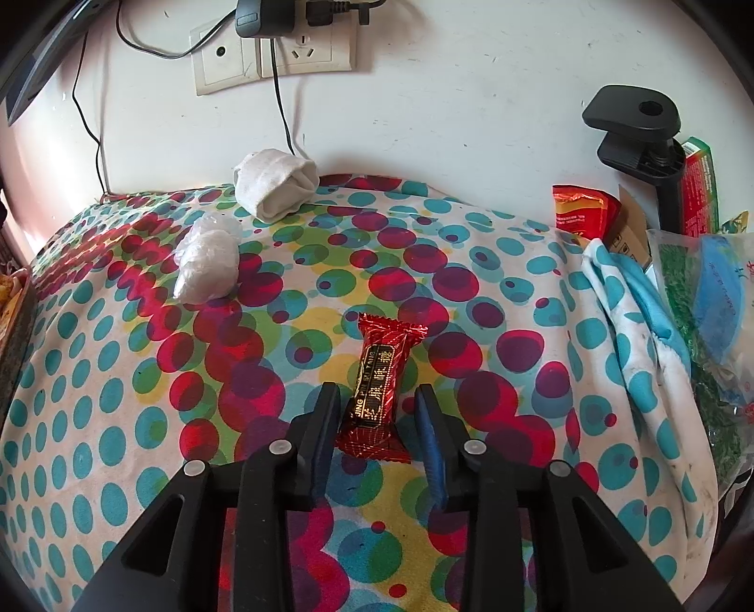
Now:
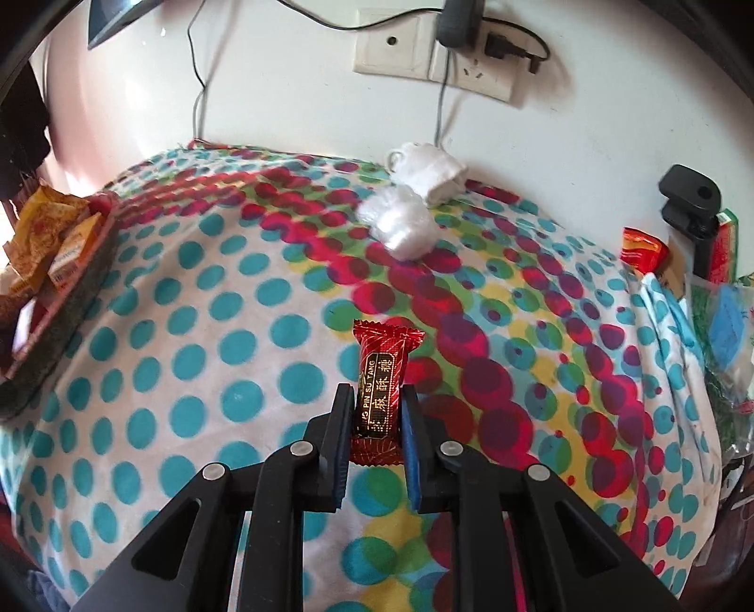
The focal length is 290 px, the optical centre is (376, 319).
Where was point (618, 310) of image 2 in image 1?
[539, 304]
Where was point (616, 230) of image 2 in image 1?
[545, 192]
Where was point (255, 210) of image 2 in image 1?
[119, 267]
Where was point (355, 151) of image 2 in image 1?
[222, 175]
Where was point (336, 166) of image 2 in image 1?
[201, 197]
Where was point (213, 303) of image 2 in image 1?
[74, 371]
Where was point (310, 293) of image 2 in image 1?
[130, 354]
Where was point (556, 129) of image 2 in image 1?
[422, 82]
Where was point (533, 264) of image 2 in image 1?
[395, 264]
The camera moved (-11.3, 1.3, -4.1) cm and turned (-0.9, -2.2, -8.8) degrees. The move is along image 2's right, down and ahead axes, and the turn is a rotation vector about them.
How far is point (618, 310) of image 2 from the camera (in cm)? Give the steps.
Same point in image 1: (539, 304)
Lens distortion: too large to triangulate
Depth by eye: about 19.5 cm
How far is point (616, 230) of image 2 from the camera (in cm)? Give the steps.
Same point in image 1: (545, 192)
Lens distortion: too large to triangulate
Depth by eye: about 25.2 cm
